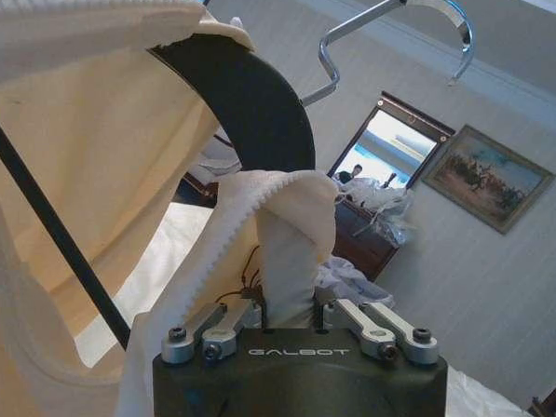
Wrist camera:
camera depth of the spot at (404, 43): 11.4 feet.
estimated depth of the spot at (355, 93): 11.8 feet.
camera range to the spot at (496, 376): 10.0 feet.
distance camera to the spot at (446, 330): 10.4 feet.
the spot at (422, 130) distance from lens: 10.9 feet.
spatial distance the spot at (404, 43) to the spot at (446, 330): 8.7 feet.
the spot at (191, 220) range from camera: 3.1 feet.
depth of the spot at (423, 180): 10.9 feet.
